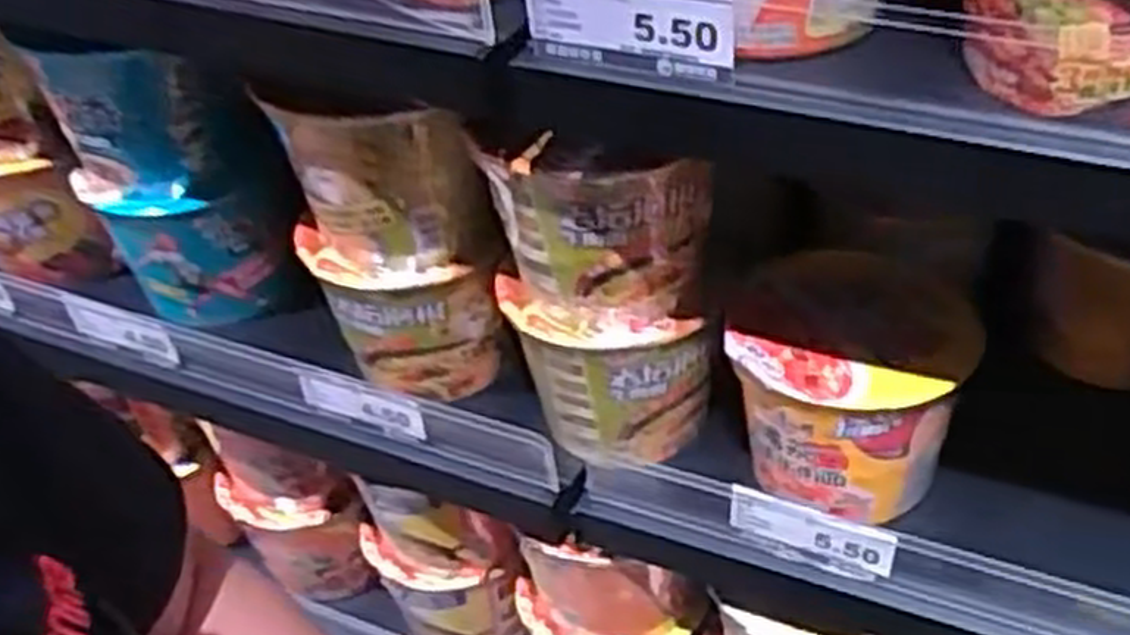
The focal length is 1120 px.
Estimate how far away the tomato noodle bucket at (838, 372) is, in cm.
62.2
